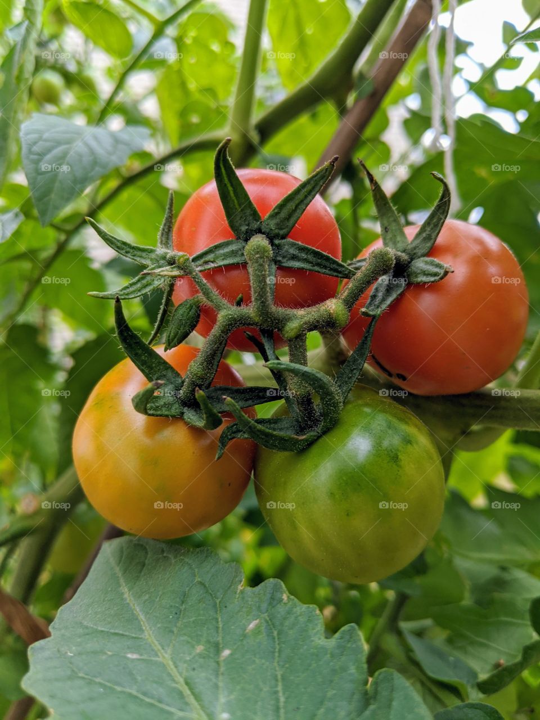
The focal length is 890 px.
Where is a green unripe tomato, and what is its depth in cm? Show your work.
Pixel: (355, 493)
Edge pixels: (282, 544), (431, 439)
Apparent size = √((431 − 282)² + (544 − 439)²) = 182 px
Physical size ≈ 4.2 cm
Depth = focal length × physical size / apparent size = 890 × 4.2 / 182 = 20.5 cm
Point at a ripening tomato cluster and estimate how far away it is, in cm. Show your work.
Pixel: (372, 432)
Edge pixels: (102, 512), (527, 296)
Apparent size = √((527 − 102)² + (512 − 296)²) = 477 px
Physical size ≈ 11.4 cm
Depth = focal length × physical size / apparent size = 890 × 11.4 / 477 = 21.3 cm
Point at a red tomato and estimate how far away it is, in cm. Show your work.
Pixel: (451, 316)
Edge pixels: (392, 382), (511, 252)
Apparent size = √((511 − 392)² + (382 − 252)²) = 176 px
Physical size ≈ 4.3 cm
Depth = focal length × physical size / apparent size = 890 × 4.3 / 176 = 21.7 cm
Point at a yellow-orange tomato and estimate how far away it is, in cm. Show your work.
Pixel: (156, 459)
Edge pixels: (87, 403), (226, 513)
Apparent size = √((226 − 87)² + (513 − 403)²) = 177 px
Physical size ≈ 4.3 cm
Depth = focal length × physical size / apparent size = 890 × 4.3 / 177 = 21.6 cm
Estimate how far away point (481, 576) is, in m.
0.28
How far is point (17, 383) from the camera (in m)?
0.32
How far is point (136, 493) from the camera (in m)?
0.21
